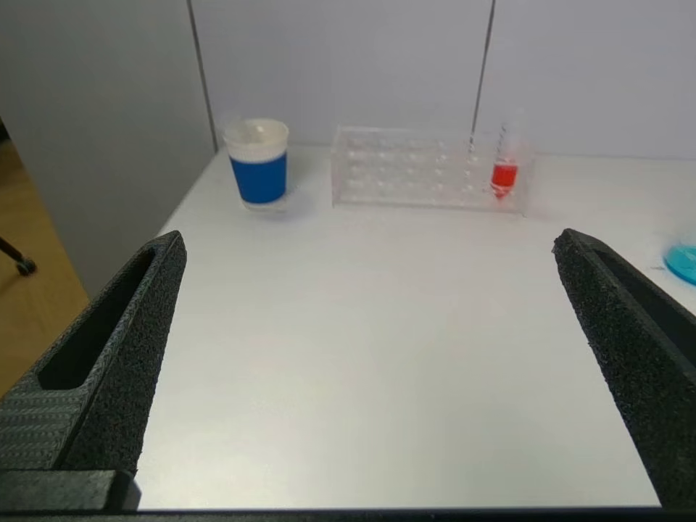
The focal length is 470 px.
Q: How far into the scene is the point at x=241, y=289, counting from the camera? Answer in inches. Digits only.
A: 18.5
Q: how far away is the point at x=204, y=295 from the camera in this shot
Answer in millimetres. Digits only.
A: 465
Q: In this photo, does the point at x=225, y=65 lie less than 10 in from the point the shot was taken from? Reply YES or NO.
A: NO
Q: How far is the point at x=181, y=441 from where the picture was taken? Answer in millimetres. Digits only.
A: 345
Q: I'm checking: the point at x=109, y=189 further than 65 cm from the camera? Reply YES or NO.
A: YES
